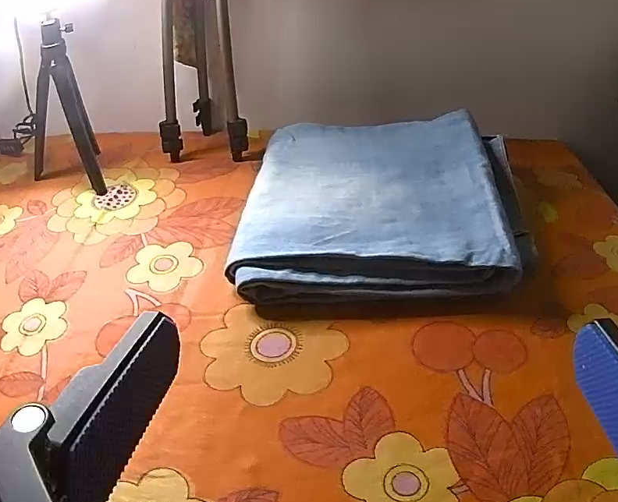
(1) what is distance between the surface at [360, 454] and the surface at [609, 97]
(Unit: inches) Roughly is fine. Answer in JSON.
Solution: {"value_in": 24}
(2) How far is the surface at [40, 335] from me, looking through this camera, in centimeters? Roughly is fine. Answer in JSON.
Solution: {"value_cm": 36}
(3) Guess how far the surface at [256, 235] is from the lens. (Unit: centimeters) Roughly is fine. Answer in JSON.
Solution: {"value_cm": 40}
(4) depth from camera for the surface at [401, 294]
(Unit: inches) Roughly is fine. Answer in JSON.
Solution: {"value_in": 15}
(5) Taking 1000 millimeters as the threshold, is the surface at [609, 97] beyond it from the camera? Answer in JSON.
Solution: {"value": false}
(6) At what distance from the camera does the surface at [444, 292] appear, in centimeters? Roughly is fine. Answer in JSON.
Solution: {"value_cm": 37}
